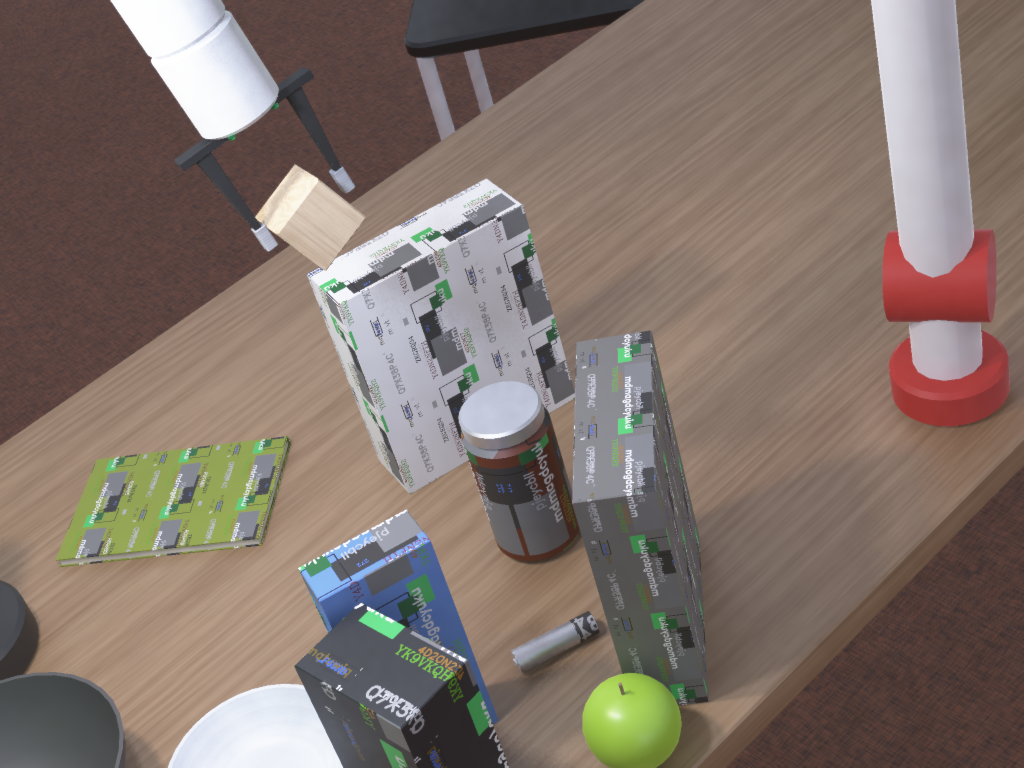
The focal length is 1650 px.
How much jaw opening does the jar require (cm)? A rough figure will do. Say it as you would aloud.
seven centimetres

How far from the book @ [176, 502] is the box @ [441, 326] (cm)? A rough figure will do. Say it as you would aloud.
thirty centimetres

Determine the length of the jar. [cm] A rough figure will do. Say it as you would aloud.
fourteen centimetres

How far away from the viewer does the book sit (cm)? A rough figure will do. Say it as you would aloud.
one hundred forty-four centimetres

